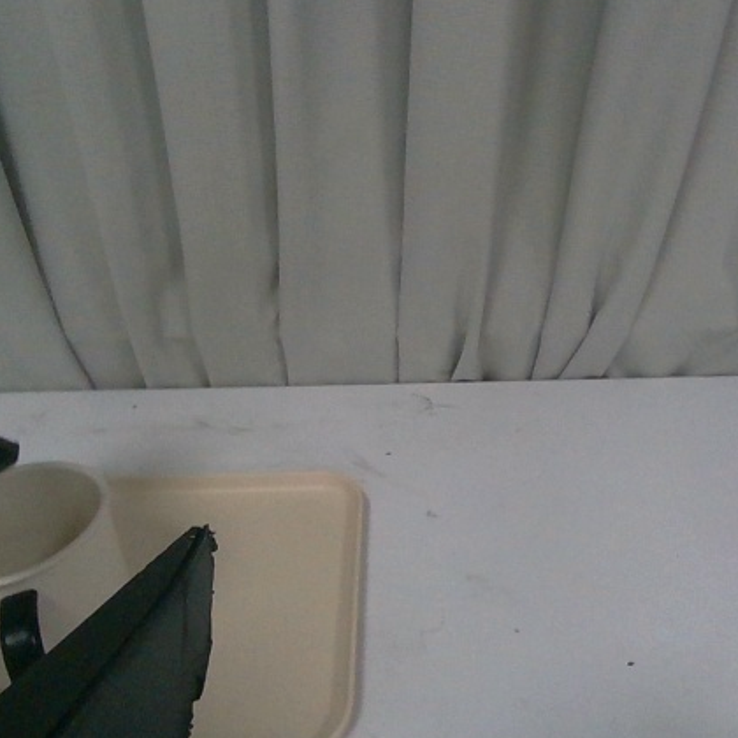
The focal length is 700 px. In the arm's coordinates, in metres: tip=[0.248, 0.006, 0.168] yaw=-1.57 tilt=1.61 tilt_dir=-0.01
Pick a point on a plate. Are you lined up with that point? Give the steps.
Plate: at (292, 612)
Spot straight below the gripper: below the picture
Offset right in the picture ≈ -0.084 m
Offset up in the picture ≈ 0.221 m
Picture right, in the arm's axes = (cos(yaw), sin(yaw)) = (cos(-1.57), sin(-1.57)) = (0.001, -1.000)
Picture up, in the arm's axes = (-sin(yaw), cos(yaw)) = (1.000, 0.001)
Move = offset right × picture right + offset up × picture up = -0.084 × (0.001, -1.000) + 0.221 × (1.000, 0.001) = (0.221, 0.084) m
Goal = tip + move = (0.248, 0.006) + (0.221, 0.084) = (0.469, 0.090) m
Distance to move = √(0.221² + 0.084²) = 0.236 m
Lined up (within 0.02 m)? 0.236 ≥ 0.02, so no
